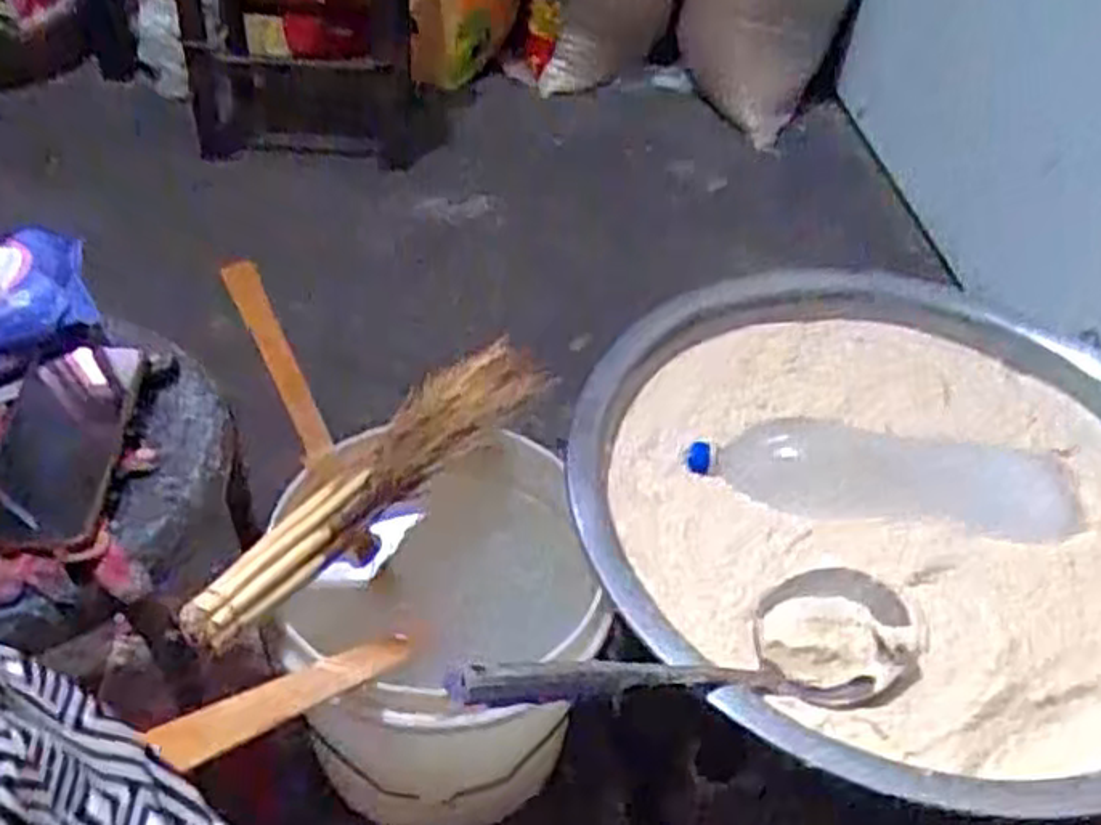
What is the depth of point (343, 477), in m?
0.765
